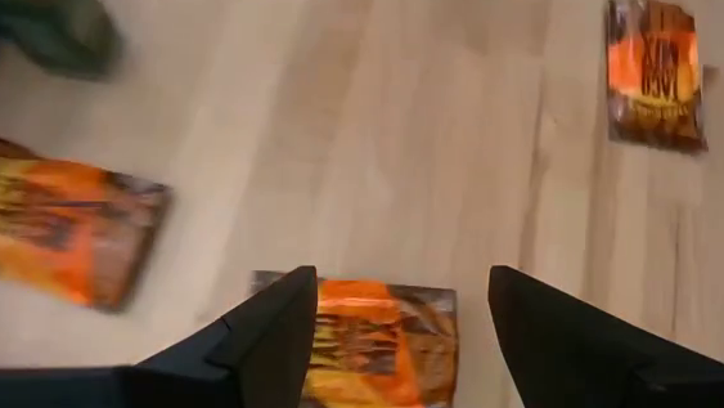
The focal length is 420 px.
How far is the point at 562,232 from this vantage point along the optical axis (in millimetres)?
287

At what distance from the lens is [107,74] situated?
268 millimetres

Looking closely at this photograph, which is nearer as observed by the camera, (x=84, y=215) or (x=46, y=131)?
(x=84, y=215)

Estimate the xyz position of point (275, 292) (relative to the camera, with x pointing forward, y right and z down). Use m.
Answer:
(0.087, -0.018, 0.019)

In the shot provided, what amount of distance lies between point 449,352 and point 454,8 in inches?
9.96

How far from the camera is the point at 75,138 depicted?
255 millimetres

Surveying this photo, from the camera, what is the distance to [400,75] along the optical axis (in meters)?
0.302

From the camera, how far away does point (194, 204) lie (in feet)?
0.837

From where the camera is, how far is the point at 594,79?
0.328 metres

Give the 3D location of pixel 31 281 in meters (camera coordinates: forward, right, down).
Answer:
(0.224, -0.181, 0.042)

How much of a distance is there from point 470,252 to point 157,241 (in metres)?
0.195

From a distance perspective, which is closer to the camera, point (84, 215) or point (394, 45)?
point (84, 215)

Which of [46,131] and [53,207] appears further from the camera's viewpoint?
[46,131]

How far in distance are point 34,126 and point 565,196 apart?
0.349 meters

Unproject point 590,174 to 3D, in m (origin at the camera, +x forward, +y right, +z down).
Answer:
(0.303, 0.167, -0.022)

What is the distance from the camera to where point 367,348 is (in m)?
0.236

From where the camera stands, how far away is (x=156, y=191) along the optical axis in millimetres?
243

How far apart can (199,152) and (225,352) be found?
0.736 feet

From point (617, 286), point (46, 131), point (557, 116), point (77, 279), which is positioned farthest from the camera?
point (557, 116)

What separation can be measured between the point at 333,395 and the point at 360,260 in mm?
80

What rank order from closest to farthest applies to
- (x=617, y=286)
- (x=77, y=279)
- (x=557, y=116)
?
(x=77, y=279) → (x=617, y=286) → (x=557, y=116)

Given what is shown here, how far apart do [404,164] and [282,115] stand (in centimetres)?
8.8

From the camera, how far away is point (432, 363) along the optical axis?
0.239m
